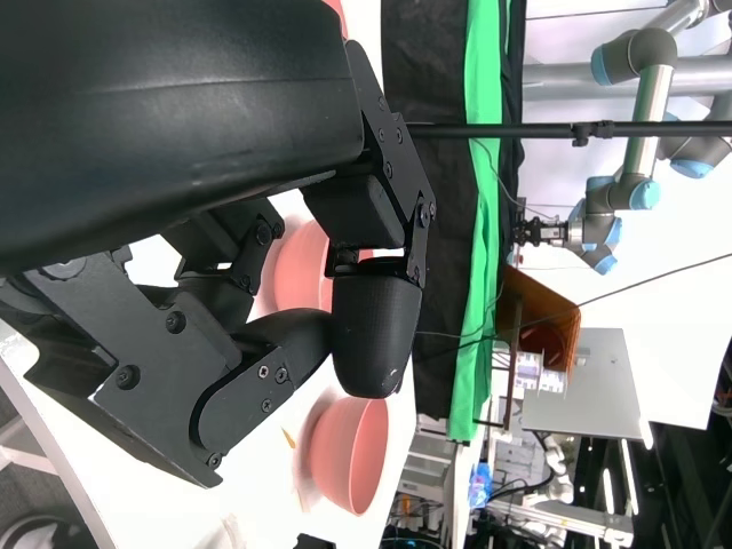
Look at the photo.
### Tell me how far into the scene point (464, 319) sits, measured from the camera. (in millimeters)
991 mm.

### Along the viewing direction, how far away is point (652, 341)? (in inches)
80.3 in.

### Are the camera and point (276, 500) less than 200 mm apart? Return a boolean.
False

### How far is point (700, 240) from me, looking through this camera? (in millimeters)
1794 mm.

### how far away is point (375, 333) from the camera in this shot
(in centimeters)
13.3 cm.

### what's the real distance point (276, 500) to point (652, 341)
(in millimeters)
2133 mm.

